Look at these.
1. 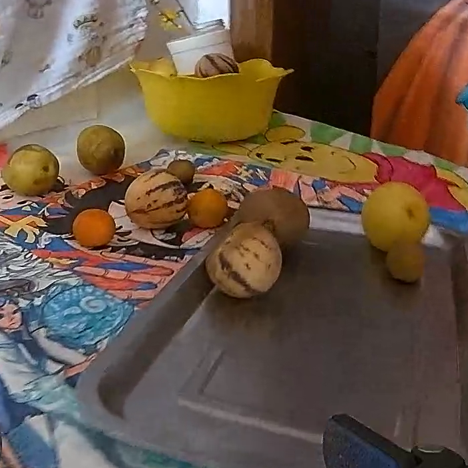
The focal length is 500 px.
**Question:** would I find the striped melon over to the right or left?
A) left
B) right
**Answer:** A

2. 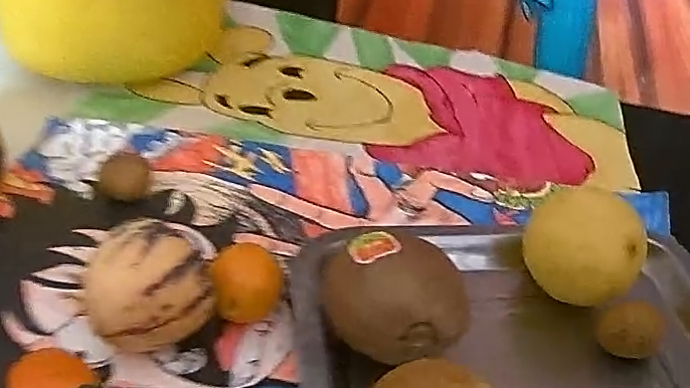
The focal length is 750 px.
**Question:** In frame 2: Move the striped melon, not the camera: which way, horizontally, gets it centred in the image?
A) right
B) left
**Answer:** A

